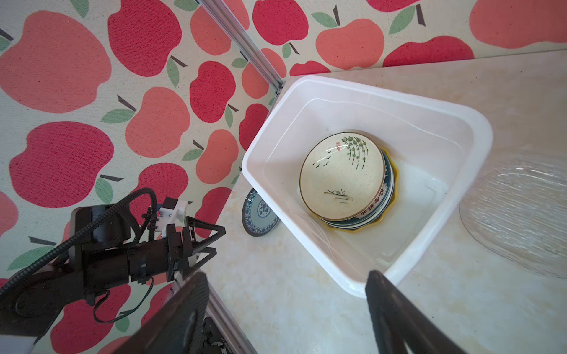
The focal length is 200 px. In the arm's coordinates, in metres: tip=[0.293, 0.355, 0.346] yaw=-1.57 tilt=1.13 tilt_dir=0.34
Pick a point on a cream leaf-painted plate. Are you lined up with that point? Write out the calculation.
Cream leaf-painted plate: at (334, 175)
Where the gripper would land if it went straight down: (399, 293)
Gap right in the image ≈ -0.062 m
Gap up in the image ≈ 0.209 m
Image right, in the arm's axes = (cos(yaw), sin(yaw)) = (cos(-1.57), sin(-1.57)) = (0.001, -1.000)
Image up, in the arm's axes = (-sin(yaw), cos(yaw)) = (1.000, 0.001)
Move = gap right × image right + gap up × image up = -0.062 × (0.001, -1.000) + 0.209 × (1.000, 0.001) = (0.209, 0.062) m
New position = tip + move = (0.293, 0.355) + (0.209, 0.062) = (0.502, 0.417) m
Distance to move = √(0.209² + 0.062²) = 0.218 m
Lined up (within 0.02 m)? 0.218 ≥ 0.02, so no
